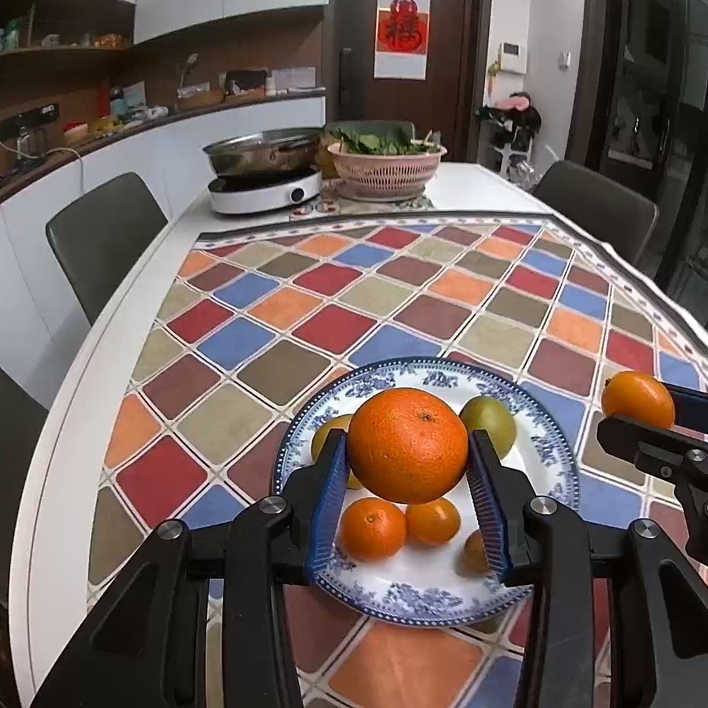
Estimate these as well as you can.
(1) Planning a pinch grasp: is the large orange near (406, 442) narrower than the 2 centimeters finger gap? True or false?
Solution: False
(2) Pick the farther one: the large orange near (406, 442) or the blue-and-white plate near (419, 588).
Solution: The blue-and-white plate
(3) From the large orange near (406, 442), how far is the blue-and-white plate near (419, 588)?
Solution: 14 centimeters
